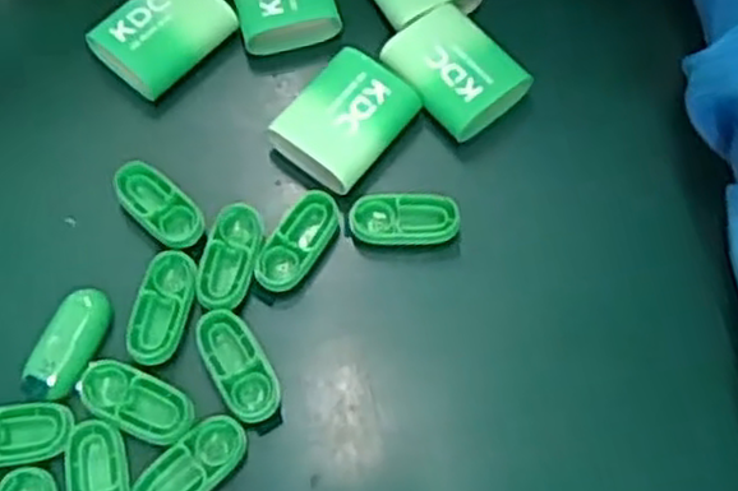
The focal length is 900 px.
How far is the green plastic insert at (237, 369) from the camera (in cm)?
26.2
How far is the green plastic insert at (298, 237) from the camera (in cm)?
28.1
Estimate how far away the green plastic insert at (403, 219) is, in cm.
28.5
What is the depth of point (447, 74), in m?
0.30
